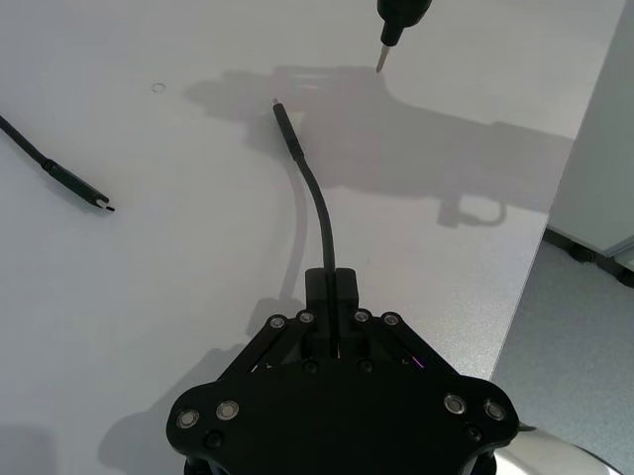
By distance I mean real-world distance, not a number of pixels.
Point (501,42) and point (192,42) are 9.6 in apart.
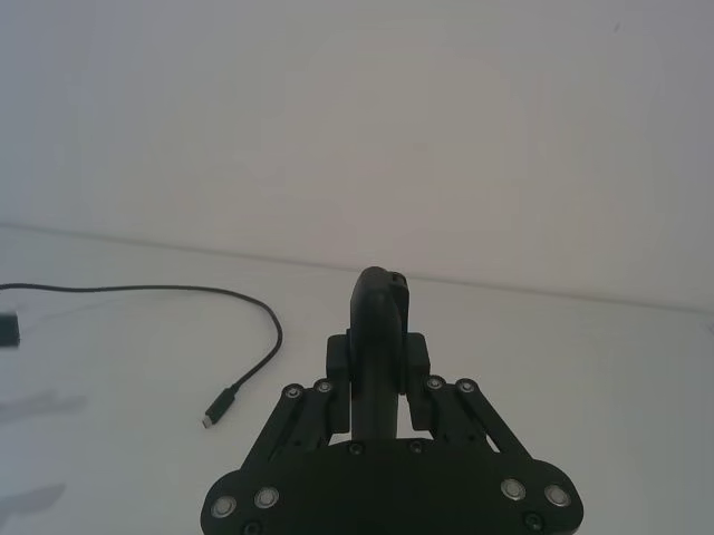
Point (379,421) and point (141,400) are 10.0 in apart.
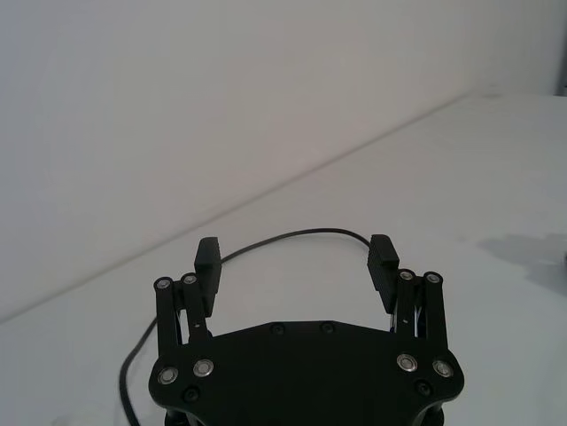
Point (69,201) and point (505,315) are 17.2 in apart.
